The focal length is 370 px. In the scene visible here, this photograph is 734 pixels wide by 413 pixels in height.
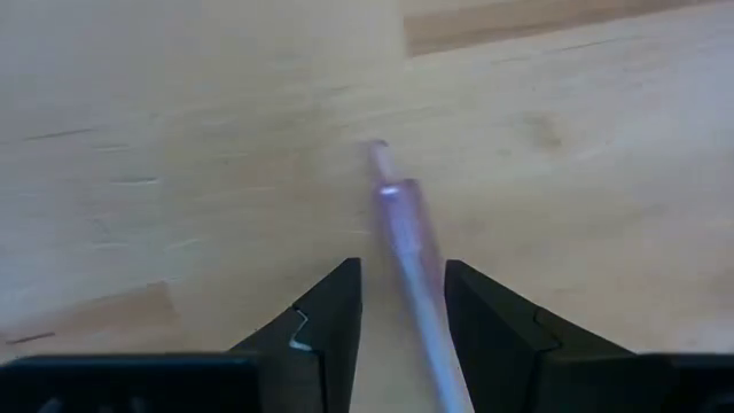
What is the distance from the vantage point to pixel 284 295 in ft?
0.413

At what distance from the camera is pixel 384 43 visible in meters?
0.120

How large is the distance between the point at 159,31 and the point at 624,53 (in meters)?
0.165

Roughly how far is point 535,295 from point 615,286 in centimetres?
4.3

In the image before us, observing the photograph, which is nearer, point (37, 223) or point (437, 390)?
point (37, 223)

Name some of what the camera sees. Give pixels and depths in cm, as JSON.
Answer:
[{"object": "pale purple pen", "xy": [401, 231], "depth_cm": 13.2}]

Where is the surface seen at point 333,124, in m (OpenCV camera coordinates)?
(-0.012, -0.028, 0.121)

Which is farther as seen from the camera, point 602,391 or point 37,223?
point 37,223

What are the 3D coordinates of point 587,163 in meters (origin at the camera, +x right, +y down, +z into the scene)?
(0.088, -0.019, 0.148)

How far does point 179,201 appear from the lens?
0.370 ft

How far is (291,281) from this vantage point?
126 mm

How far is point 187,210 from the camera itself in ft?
0.373

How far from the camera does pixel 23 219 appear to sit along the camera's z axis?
0.103m

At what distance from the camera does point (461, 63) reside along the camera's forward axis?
0.128 meters

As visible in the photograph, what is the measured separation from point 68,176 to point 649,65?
0.210m

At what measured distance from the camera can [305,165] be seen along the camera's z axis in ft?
0.395

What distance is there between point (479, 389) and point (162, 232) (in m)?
0.099
